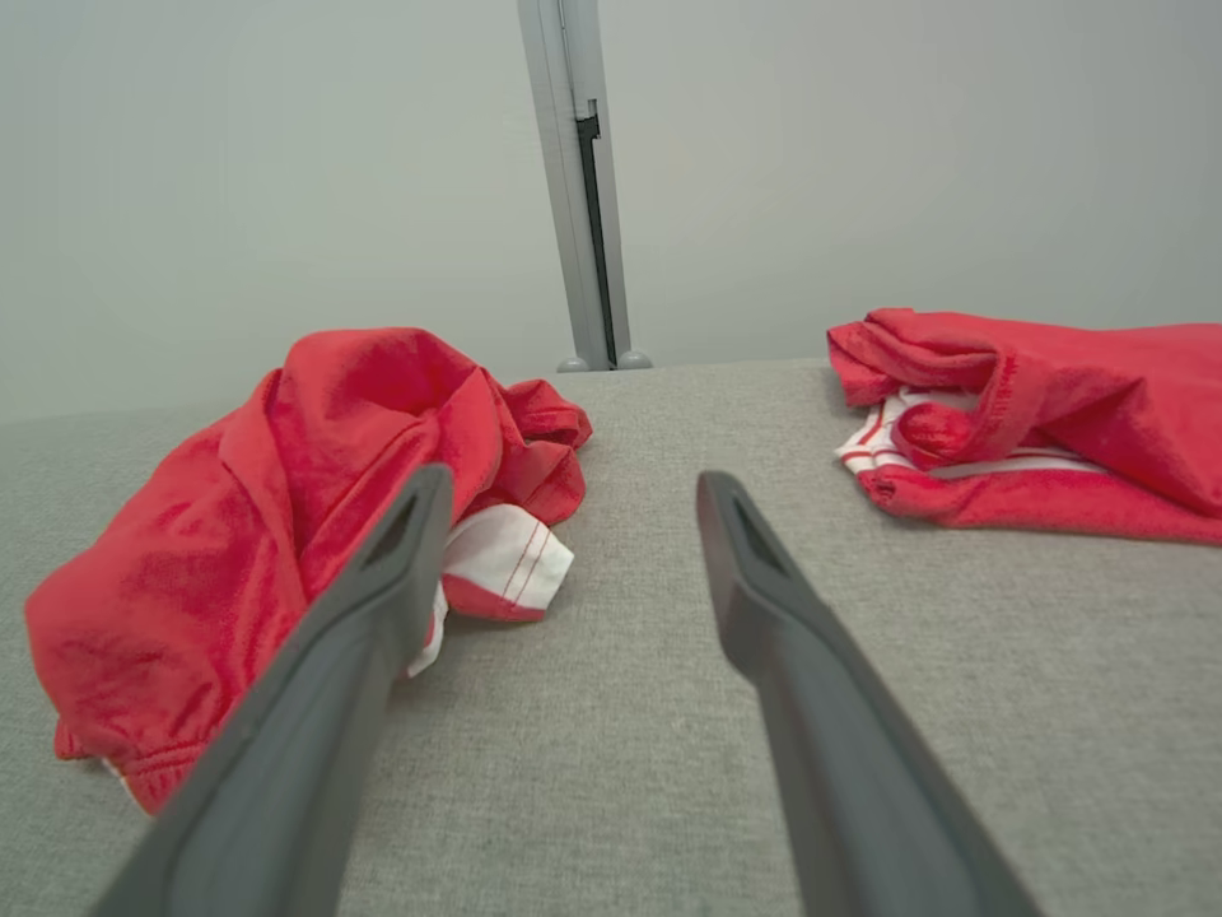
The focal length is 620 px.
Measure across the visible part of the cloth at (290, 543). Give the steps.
True size ≈ 20.2 cm
Edge pixels: (37, 672), (568, 403)
Apparent size = √((568 - 37)² + (672 - 403)²) = 595 px
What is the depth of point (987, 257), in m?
0.59
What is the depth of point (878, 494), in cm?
24.6
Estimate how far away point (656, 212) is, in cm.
61.3
